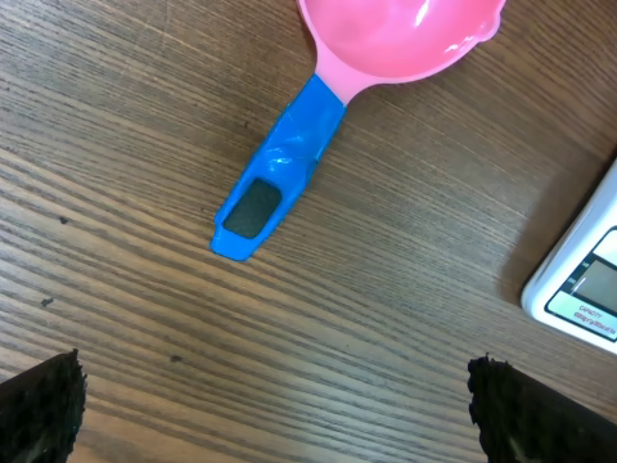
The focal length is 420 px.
Question: If you measured straight from the scoop at <316, 109> to the point at <239, 39> with a ruler, what would you get? [cm] Digits only.
Answer: 4.4

Question: If you measured straight from the point at <599, 31> to the point at <160, 138> with a ruler, what would you get? [cm] Digits only.
Answer: 20.8

Question: If you measured straight from the point at <277, 178> to the point at <116, 293> with a ruler, what would you get? [cm] Digits only.
Answer: 8.8

Question: If you measured straight from the point at <166, 98> to the point at <45, 64> with a ruler, what would you get? [cm] Digits only.
Answer: 4.3

Question: Could you figure out which of the point at <45, 64> and the point at <599, 31> is farther away?
Answer: point at <599, 31>

Question: Can you tell how far the point at <239, 39> is from the camera? [cm] Digits only.
Answer: 15.9

